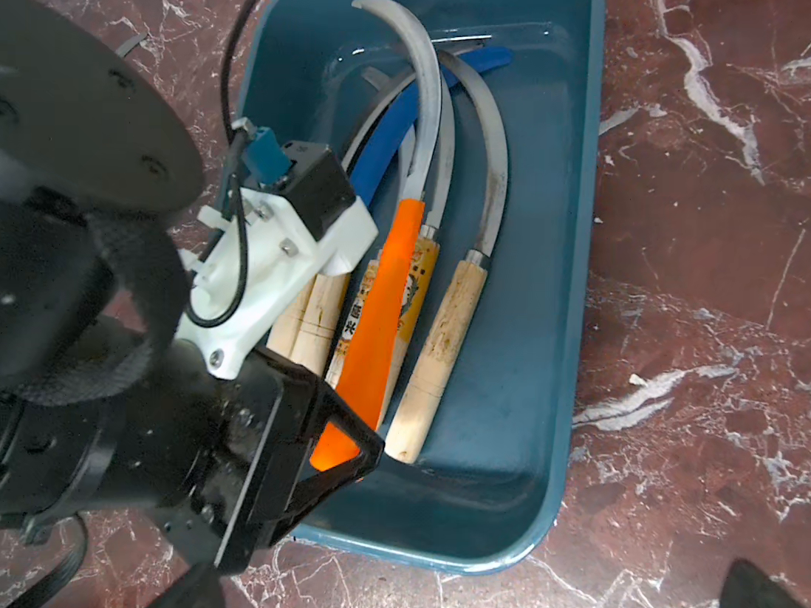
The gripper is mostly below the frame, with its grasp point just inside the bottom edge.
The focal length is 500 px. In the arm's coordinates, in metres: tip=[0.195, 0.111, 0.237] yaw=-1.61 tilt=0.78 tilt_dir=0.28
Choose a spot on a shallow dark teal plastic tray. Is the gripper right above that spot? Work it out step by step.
Shallow dark teal plastic tray: pixel (458, 513)
Spot straight below the gripper: (566, 504)
Offset right in the image ≈ -0.073 m
Offset up in the image ≈ -0.013 m
Image right, in the arm's axes = (cos(yaw), sin(yaw)) = (cos(-1.61), sin(-1.61)) = (-0.039, -0.999)
Image up, in the arm's axes = (-sin(yaw), cos(yaw)) = (0.999, -0.039)
Move = offset right × image right + offset up × image up = -0.073 × (-0.039, -0.999) + (-0.013) × (0.999, -0.039) = (-0.010, 0.073) m
Goal = tip + move = (0.195, 0.111) + (-0.010, 0.073) = (0.185, 0.184) m
Length of the move = √((-0.010)² + 0.073²) = 0.074 m
Lined up (within 0.02 m)? 0.074 ≥ 0.02, so no
